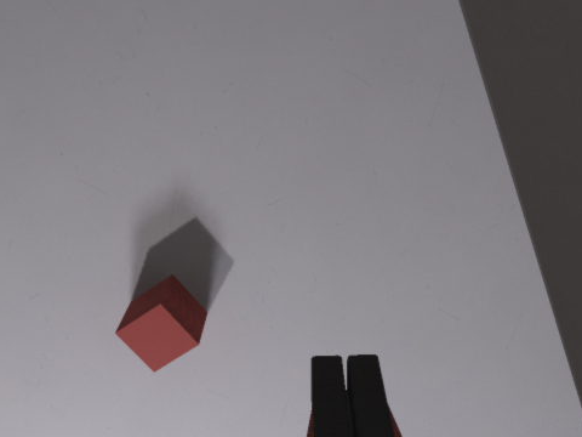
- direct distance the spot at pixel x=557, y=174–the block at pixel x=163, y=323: 107 cm
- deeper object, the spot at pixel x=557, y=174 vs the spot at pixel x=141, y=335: The spot at pixel x=557, y=174
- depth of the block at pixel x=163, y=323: 38 cm
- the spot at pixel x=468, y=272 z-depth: 40 cm
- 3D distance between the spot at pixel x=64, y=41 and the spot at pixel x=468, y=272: 28 cm
